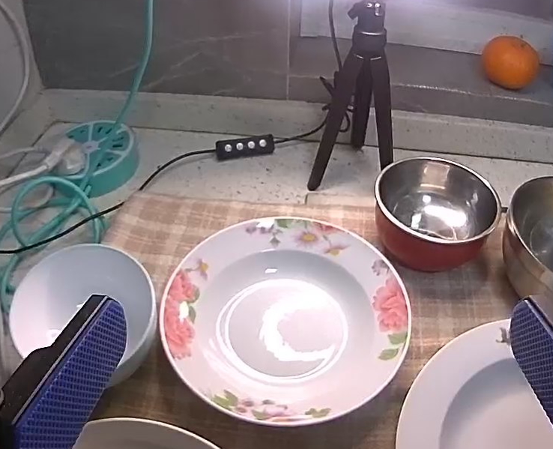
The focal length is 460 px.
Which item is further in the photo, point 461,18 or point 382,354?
point 461,18

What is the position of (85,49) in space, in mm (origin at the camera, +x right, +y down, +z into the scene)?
(-254, -219, 534)

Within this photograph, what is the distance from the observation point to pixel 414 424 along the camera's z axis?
0.266m

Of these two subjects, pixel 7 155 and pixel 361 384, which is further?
pixel 7 155

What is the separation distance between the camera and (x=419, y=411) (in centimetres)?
27.2

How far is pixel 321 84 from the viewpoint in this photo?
1.728 feet

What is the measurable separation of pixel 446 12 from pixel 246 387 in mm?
526

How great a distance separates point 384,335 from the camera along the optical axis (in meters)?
0.317

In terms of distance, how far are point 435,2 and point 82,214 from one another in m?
0.525

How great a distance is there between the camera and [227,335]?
33.7cm

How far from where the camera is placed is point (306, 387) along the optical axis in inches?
12.04

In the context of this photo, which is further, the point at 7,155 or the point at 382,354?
the point at 7,155

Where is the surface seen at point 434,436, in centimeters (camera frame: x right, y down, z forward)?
(9.7, 13.9, 26.1)

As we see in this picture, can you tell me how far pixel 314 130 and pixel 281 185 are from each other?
9.3 cm

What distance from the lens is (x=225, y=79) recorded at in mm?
540

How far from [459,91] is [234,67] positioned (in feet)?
0.899

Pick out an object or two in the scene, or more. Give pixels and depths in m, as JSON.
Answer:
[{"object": "floral deep plate", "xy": [286, 320], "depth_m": 0.350}, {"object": "red-sided steel bowl", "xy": [437, 212], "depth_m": 0.411}, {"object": "tripod", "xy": [369, 31], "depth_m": 0.387}, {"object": "white bowl", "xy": [65, 295], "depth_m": 0.321}]

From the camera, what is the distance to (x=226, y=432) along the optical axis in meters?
0.294
